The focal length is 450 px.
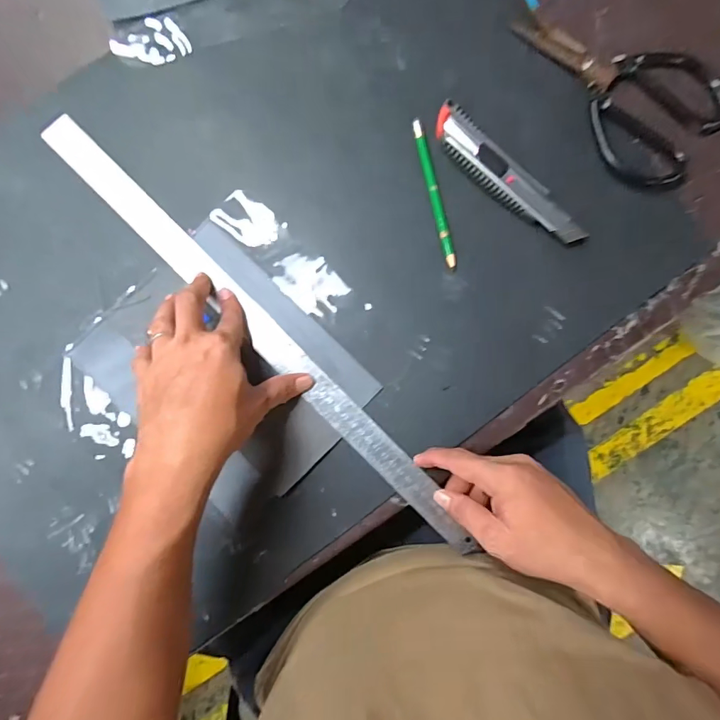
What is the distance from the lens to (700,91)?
1.346ft

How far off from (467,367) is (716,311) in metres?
0.95

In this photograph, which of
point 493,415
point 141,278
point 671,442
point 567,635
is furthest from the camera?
point 671,442

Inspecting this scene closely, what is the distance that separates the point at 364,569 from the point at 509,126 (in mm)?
419

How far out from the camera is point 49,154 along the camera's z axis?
0.45 m

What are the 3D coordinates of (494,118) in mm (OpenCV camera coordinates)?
(126, -217, 420)

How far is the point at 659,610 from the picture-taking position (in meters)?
0.28

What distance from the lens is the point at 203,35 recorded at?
17.63 inches

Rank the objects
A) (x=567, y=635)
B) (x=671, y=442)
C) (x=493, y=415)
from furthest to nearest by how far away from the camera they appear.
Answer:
(x=671, y=442) > (x=493, y=415) > (x=567, y=635)

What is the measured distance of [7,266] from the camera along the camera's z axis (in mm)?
440

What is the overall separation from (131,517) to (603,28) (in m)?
0.57

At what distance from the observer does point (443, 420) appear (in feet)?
1.30

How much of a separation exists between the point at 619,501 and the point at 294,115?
3.835 feet

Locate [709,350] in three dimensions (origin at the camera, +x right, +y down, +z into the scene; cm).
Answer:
(86.9, -2.1, 104.8)

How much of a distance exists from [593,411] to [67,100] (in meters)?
1.17

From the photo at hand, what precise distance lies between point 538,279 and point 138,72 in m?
0.40

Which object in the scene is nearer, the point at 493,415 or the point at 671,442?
the point at 493,415

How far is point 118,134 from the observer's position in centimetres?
44.1

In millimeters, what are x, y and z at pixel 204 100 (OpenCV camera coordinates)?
(-135, -230, 440)

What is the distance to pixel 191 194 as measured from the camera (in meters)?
0.43

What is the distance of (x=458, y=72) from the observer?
42.9 cm

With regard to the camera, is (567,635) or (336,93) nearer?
(567,635)

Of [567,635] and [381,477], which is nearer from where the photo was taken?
[567,635]
